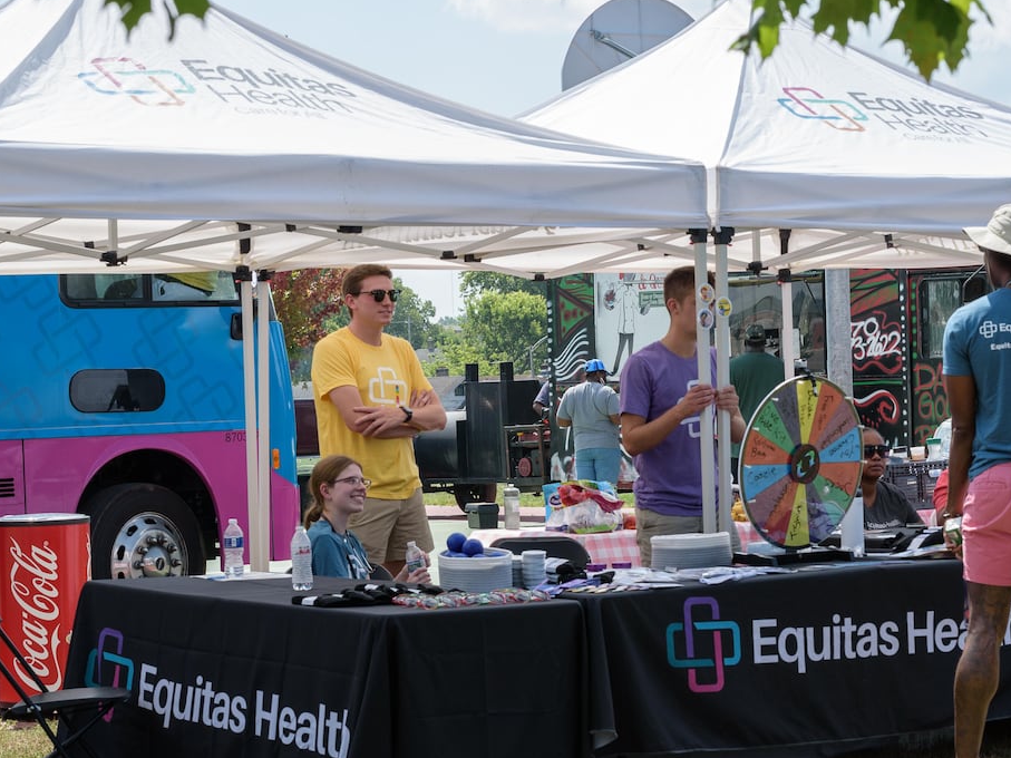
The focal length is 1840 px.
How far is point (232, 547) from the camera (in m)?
6.865
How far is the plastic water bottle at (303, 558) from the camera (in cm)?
599.2
